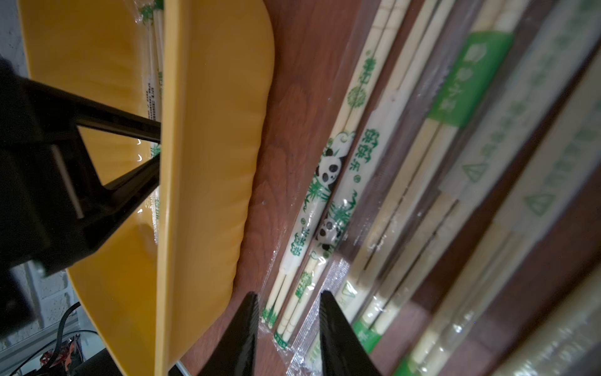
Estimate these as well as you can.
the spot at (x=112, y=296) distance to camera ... 6.9 in
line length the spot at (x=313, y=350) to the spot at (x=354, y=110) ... 5.2 in
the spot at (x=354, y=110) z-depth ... 3.6 in
